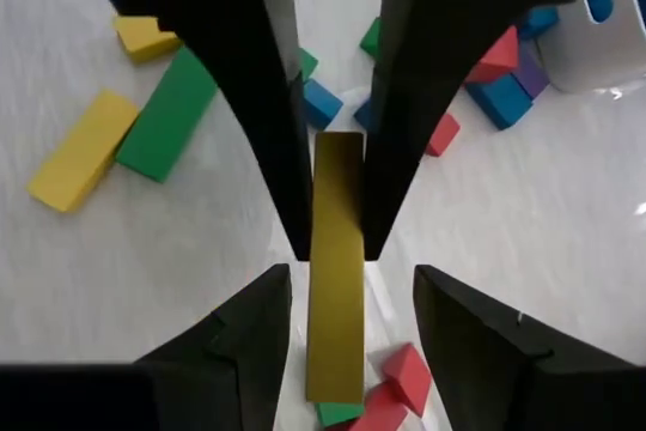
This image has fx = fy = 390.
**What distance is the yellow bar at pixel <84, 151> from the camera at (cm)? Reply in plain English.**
The camera is separated from the yellow bar at pixel <84, 151> by 22.8 cm.

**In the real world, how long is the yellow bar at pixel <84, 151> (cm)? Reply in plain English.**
Tip to tip, the yellow bar at pixel <84, 151> measures about 7.8 cm.

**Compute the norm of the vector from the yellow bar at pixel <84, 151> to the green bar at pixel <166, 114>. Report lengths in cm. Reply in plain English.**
The estimated distance from the green bar at pixel <166, 114> to the yellow bar at pixel <84, 151> is 5.2 cm.

